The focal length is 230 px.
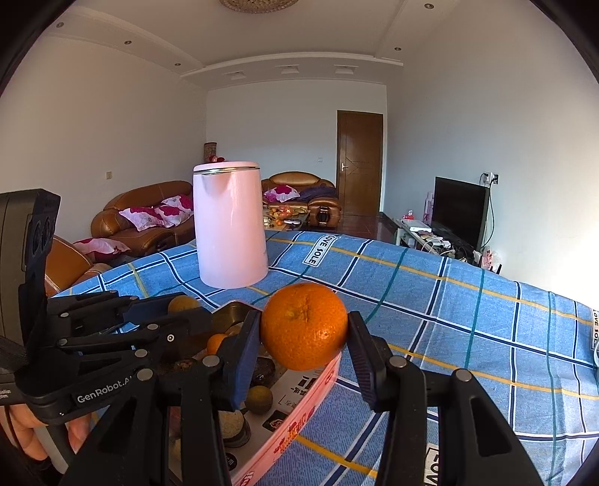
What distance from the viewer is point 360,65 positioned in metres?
2.688

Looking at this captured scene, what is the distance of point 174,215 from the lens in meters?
2.280

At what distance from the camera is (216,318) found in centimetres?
25.5

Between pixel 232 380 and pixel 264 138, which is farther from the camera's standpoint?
pixel 264 138

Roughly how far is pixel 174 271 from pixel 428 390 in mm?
463

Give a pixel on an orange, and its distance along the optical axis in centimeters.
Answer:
(304, 325), 9.9 centimeters

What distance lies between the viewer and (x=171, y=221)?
219.2cm

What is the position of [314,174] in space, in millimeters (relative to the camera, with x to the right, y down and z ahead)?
(220, -1544, 4086)

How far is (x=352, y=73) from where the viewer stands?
3022 mm

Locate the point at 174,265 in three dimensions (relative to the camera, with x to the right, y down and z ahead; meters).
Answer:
(-0.263, 0.018, 0.422)

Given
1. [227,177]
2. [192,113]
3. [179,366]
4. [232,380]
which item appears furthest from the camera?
[192,113]

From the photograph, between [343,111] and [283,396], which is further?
[343,111]

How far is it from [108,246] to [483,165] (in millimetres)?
2669

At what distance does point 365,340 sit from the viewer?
0.091m

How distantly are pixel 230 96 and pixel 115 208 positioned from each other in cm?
321.2

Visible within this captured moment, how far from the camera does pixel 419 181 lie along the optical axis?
2540mm

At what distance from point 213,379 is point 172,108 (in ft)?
13.730

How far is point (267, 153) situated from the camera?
12.994ft
